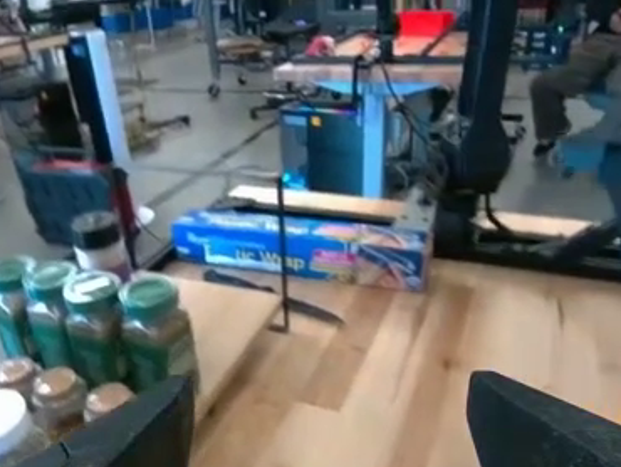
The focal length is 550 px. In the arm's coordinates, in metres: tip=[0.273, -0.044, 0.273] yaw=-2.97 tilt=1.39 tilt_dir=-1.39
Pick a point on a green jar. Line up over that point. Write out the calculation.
Green jar: pixel (46, 278)
Where the gripper would land: below the image
Offset right in the image ~ -0.203 m
Offset up in the image ~ 0.305 m
Image right, in the arm's axes = (cos(yaw), sin(yaw)) = (cos(-2.97), sin(-2.97)) = (-0.985, -0.171)
Image up, in the arm's axes = (-sin(yaw), cos(yaw)) = (0.171, -0.985)
Move = offset right * image right + offset up * image up = -0.203 * (-0.985, -0.171) + 0.305 * (0.171, -0.985) = (0.252, -0.266) m
Target = tip + move = (0.273, -0.044) + (0.252, -0.266) = (0.525, -0.310) m
Length of the move = sqrt(0.252**2 + (-0.266)**2) = 0.366 m
Lined up already (within 0.02 m)? 0.366 >= 0.02, so no
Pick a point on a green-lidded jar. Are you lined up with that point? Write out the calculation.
Green-lidded jar: pixel (158, 331)
Where the gripper would land: below the image
Offset right in the image ~ -0.105 m
Offset up in the image ~ 0.259 m
Image right, in the arm's axes = (cos(yaw), sin(yaw)) = (cos(-2.97), sin(-2.97)) = (-0.985, -0.171)
Image up, in the arm's axes = (-sin(yaw), cos(yaw)) = (0.171, -0.985)
Move = offset right * image right + offset up * image up = -0.105 * (-0.985, -0.171) + 0.259 * (0.171, -0.985) = (0.148, -0.237) m
Target = tip + move = (0.273, -0.044) + (0.148, -0.237) = (0.421, -0.281) m
Length of the move = sqrt(0.148**2 + (-0.237)**2) = 0.279 m
Lined up (within 0.02 m)? 0.279 >= 0.02, so no
